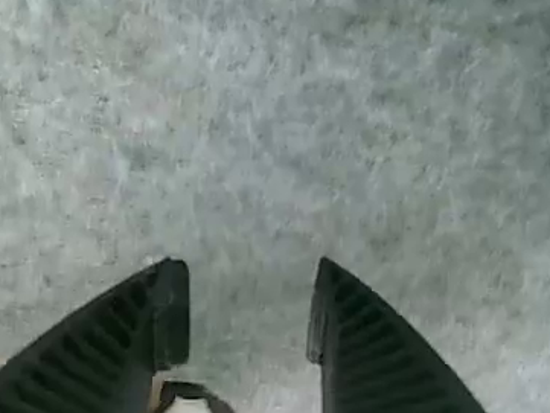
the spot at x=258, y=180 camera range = 19.7 centimetres
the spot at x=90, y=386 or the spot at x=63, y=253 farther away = The spot at x=63, y=253
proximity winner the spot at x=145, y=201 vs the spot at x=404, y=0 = The spot at x=404, y=0
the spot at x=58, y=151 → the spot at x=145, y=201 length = 2.9 centimetres
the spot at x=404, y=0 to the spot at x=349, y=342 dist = 9.7 centimetres
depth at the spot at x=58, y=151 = 19.2 centimetres
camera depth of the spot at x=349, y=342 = 11.1 centimetres
